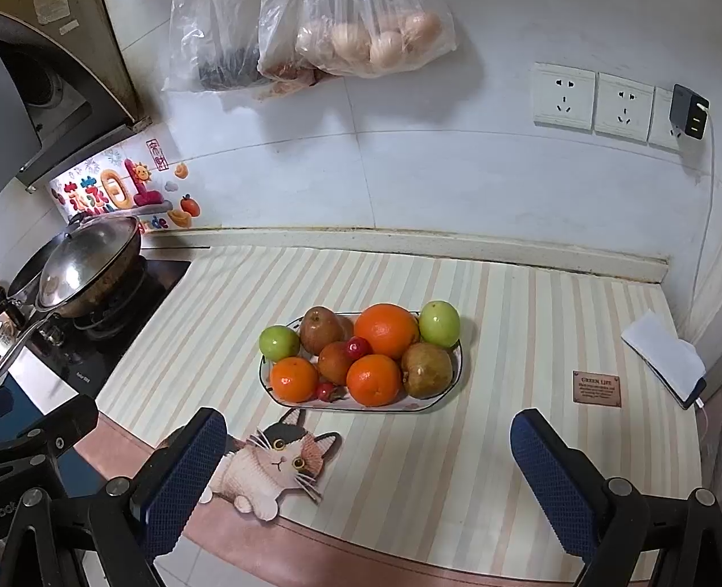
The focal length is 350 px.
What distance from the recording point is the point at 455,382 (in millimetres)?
406

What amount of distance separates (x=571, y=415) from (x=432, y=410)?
18.1cm

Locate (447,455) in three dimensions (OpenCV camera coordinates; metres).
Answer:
(0.100, 0.186, 0.368)

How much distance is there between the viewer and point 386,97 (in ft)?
1.478

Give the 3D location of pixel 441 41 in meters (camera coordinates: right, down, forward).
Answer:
(0.089, -0.291, 0.320)

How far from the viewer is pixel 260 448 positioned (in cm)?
41.4

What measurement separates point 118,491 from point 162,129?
0.751 meters

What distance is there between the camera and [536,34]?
31.1 centimetres

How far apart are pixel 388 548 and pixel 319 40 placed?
1.875ft

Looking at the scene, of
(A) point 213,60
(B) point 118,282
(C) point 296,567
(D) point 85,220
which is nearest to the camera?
(C) point 296,567

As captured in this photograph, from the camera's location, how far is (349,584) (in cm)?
27.5

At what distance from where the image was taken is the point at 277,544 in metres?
0.318

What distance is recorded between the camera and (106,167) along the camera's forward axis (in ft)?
2.376

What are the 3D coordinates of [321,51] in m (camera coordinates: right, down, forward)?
(-0.048, -0.288, 0.344)

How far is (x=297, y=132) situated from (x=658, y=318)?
669 millimetres

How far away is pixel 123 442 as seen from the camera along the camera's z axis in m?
0.446

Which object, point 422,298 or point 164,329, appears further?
point 164,329

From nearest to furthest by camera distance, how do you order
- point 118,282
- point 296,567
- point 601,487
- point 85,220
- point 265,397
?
point 601,487, point 296,567, point 265,397, point 118,282, point 85,220

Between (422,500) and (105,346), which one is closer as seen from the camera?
(422,500)

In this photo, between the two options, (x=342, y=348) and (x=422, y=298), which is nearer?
(x=342, y=348)

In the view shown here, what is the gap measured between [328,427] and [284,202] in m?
0.433

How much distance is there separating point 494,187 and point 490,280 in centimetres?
15.3

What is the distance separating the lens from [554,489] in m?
0.076
